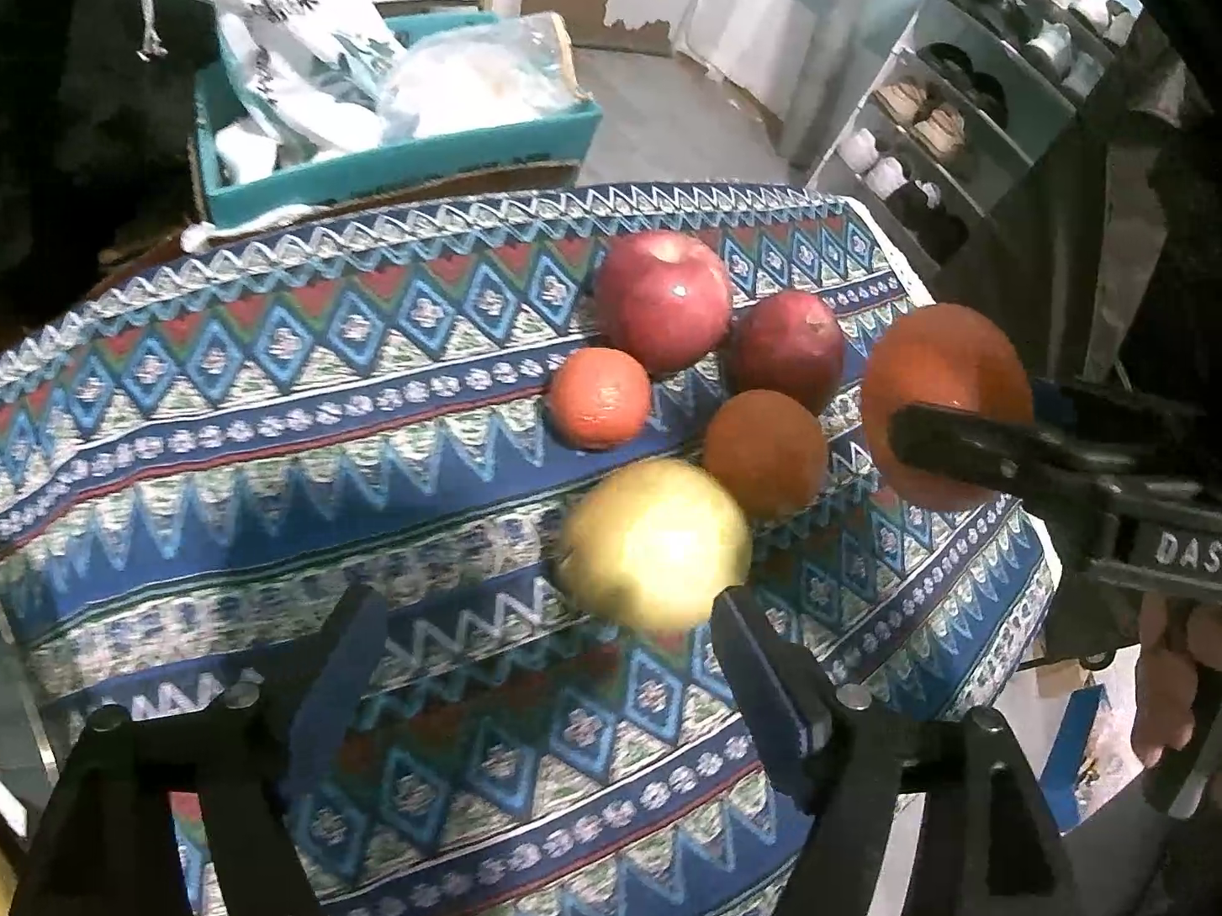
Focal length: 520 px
Q: Is the 30 millimeters finger gap too small to fit the small orange fruit at pixel (598, 404)? True or false?
A: true
Q: Measured from the camera's view, what's the offset of the dull yellow-green fruit at pixel (658, 537) from the small orange fruit at pixel (598, 404) in left/right, up/down and forward/back? Use millimetres. Count left and down and forward as positive.
A: [-17, 50, -45]
